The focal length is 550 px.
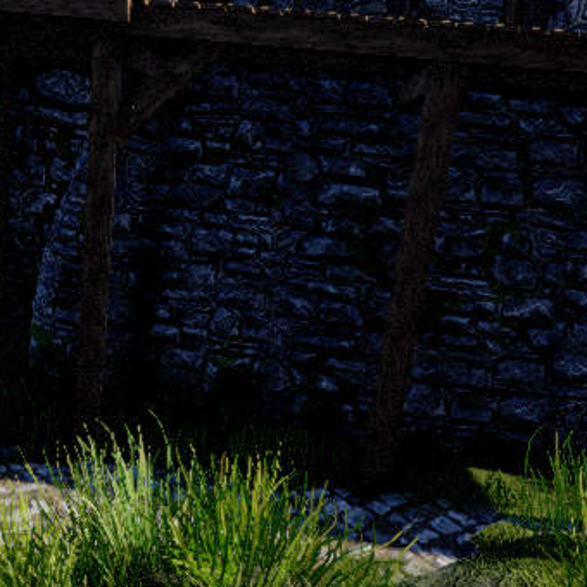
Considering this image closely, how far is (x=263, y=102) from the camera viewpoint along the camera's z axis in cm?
876

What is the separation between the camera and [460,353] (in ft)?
30.1

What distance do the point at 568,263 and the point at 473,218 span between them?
161 cm

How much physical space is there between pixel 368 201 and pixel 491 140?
6.76 feet

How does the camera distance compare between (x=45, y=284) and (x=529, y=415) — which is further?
(x=529, y=415)

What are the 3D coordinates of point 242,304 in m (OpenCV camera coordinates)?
(-0.87, 0.16, 8.95)

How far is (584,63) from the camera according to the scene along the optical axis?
6.31m

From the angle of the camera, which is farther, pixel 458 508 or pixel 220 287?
pixel 220 287

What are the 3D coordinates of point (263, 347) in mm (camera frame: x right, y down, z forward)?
(-542, 862, 9068)

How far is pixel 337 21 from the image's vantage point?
20.3ft

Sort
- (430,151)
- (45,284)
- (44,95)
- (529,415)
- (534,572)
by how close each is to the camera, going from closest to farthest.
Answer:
(534,572) → (430,151) → (45,284) → (529,415) → (44,95)

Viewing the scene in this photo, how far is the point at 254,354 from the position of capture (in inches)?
358

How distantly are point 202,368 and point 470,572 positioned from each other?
5852 millimetres

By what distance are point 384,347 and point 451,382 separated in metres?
2.40

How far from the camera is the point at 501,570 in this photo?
379 cm

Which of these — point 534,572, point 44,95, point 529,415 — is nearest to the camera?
point 534,572

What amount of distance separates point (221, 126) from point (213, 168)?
0.69 meters

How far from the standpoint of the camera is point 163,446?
26.1 ft

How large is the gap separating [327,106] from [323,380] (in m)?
4.37

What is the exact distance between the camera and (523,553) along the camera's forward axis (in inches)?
165

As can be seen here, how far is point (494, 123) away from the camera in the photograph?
883 cm

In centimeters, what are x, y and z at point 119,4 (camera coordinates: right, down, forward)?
(-200, -333, 597)

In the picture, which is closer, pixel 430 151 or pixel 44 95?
pixel 430 151
